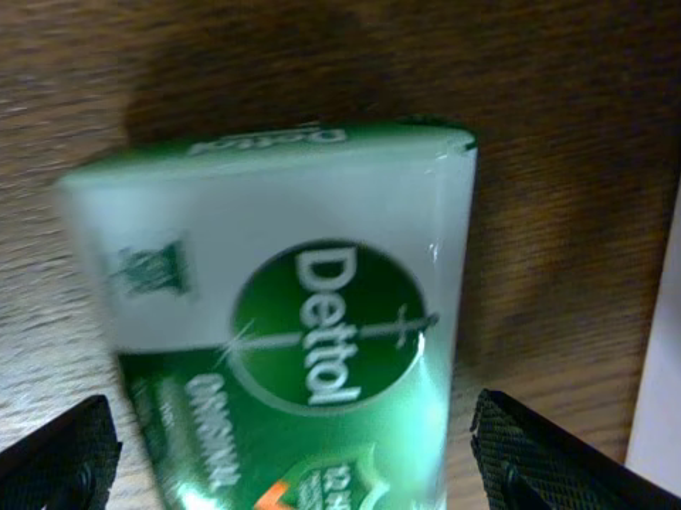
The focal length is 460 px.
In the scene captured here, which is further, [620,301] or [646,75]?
[620,301]

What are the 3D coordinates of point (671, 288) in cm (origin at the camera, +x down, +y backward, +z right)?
(0.7, -9.8, 6.6)

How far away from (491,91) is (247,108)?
0.041 metres

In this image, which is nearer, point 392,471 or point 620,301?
point 392,471

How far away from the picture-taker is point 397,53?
7.6cm

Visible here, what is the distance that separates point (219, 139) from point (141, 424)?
4.5 cm

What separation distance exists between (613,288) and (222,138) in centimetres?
8.5

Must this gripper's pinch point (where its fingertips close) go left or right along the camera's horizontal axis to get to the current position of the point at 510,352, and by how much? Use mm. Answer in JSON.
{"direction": "right", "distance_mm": 46}

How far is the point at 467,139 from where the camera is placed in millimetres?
58

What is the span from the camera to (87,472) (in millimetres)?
79

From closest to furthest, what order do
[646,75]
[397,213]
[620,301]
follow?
[397,213]
[646,75]
[620,301]

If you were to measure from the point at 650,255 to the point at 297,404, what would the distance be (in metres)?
0.079

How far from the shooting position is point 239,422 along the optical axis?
0.068 m

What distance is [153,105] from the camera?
0.240 ft

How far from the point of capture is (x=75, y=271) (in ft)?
0.271

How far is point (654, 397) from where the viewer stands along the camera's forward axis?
0.355 ft

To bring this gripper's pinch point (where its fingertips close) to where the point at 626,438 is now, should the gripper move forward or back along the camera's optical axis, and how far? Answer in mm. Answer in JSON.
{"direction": "forward", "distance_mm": 28}

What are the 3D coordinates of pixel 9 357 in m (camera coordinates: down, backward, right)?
(0.021, -0.088, -0.068)

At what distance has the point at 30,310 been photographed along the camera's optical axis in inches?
3.33

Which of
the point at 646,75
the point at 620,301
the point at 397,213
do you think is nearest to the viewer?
the point at 397,213

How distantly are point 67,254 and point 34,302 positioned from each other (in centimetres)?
1.3

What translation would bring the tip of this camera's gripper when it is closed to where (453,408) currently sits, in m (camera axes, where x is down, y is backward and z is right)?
(0.002, -0.015, 0.035)

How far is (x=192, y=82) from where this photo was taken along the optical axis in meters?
0.073

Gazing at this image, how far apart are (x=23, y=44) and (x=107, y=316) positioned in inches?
1.78

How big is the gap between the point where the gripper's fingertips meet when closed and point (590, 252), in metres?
0.069

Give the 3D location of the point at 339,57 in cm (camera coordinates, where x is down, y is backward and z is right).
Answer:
(-3.2, -7.4, 0.0)

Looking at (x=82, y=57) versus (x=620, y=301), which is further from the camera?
(x=620, y=301)
